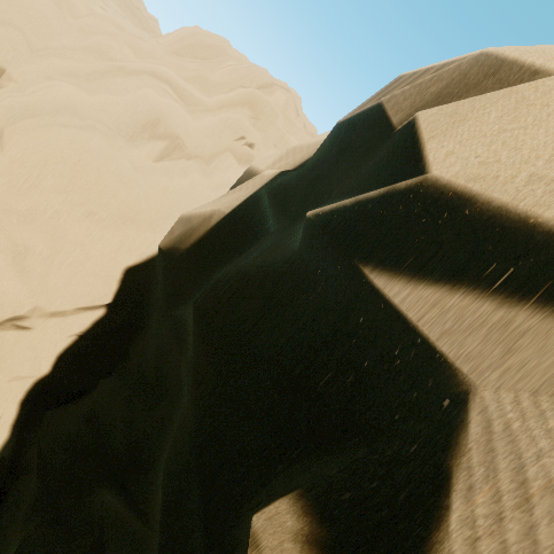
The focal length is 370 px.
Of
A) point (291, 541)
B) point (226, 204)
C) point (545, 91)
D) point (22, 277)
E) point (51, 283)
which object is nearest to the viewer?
point (291, 541)

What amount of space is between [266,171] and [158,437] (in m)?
4.16

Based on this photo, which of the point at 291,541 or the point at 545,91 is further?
the point at 545,91

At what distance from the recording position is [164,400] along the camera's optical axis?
5.57m

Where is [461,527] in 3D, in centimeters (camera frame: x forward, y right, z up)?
(85, 42, -57)

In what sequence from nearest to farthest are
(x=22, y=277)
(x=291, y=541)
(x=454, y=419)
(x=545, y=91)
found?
1. (x=454, y=419)
2. (x=291, y=541)
3. (x=545, y=91)
4. (x=22, y=277)

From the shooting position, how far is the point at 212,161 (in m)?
10.1

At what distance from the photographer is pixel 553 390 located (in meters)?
0.93

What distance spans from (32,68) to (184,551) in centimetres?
1182

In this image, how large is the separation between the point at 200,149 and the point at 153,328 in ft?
16.7

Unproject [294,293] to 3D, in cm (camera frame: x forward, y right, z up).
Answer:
(203, 9, -9)

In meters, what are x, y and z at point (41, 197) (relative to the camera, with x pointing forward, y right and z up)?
(7.80, -5.09, 1.71)

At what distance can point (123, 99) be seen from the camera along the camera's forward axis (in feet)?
31.2

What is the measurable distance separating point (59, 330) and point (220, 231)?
5.98m

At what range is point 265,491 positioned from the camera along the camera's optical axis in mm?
1665

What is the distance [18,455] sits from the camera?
8.57 meters

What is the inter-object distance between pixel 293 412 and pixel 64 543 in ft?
12.3

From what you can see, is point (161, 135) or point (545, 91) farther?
point (161, 135)

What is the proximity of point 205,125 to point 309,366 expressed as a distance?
1011 centimetres

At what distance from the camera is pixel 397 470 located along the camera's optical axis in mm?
1113

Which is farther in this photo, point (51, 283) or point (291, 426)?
point (51, 283)

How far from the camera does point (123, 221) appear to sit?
8576 mm

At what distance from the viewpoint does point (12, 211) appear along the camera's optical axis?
7.63 metres
